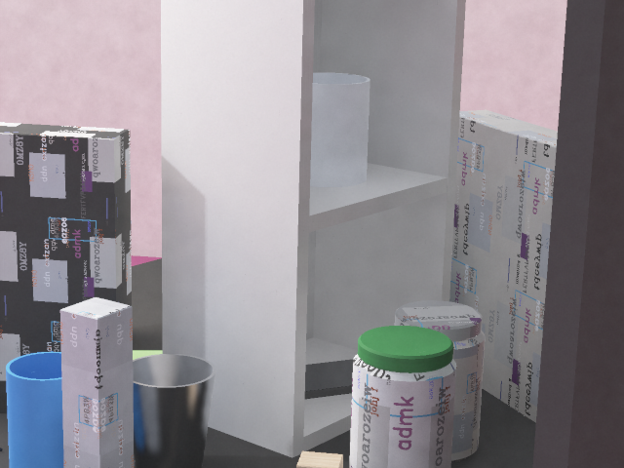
Straight-line distance, the cup at column 171, row 409 to the jar at column 403, row 399: 8.1 inches.
From the lens, the jar at column 403, row 399 is about 42.3 inches away.
The mug at column 35, row 410 and the spot at pixel column 448, row 349 are 13.8 inches apart.
In this image, the depth of the spot at pixel column 448, row 349 is roughly 42.9 inches.
